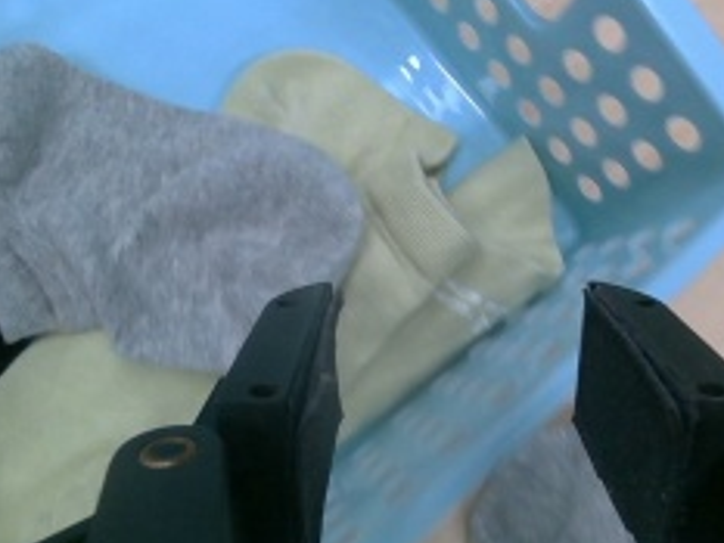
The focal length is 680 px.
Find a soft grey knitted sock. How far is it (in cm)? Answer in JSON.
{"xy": [125, 212], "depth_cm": 19.0}
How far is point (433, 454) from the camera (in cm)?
14.4
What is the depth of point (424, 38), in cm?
22.5
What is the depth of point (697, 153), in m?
0.165
